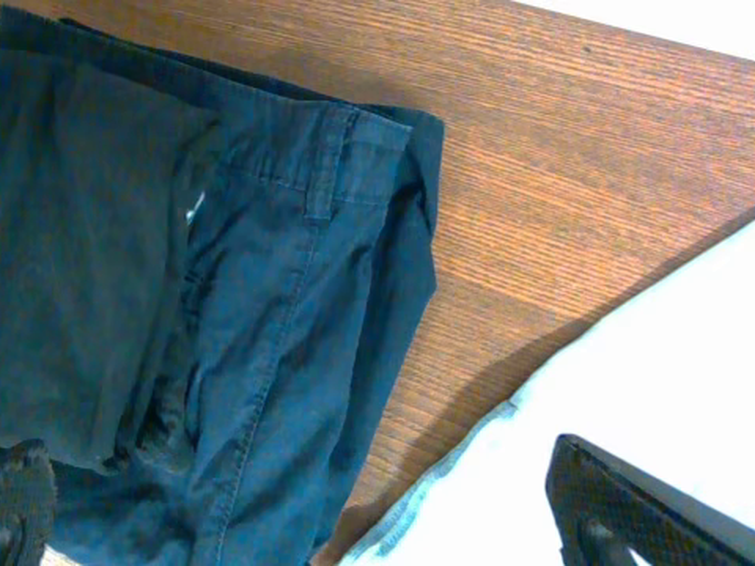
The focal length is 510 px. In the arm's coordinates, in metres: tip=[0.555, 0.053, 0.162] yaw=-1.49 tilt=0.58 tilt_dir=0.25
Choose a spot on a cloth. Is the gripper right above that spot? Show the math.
Cloth: at (675, 385)
Where the gripper would land: (337, 396)
Error right in the picture ≈ 0.157 m
Error up in the picture ≈ 0.003 m
Picture right, in the arm's axes = (cos(yaw), sin(yaw)) = (cos(-1.49), sin(-1.49)) = (0.081, -0.997)
Picture up, in the arm's axes = (-sin(yaw), cos(yaw)) = (0.997, 0.081)
Move = error right × picture right + error up × picture up = 0.157 × (0.081, -0.997) + 0.003 × (0.997, 0.081) = (0.016, -0.156) m
Target = tip + move = (0.555, 0.053) + (0.016, -0.156) = (0.571, -0.103) m
Distance to move = √(0.016² + (-0.156)²) = 0.157 m
Lined up (within 0.02 m)? 0.157 ≥ 0.02, so no
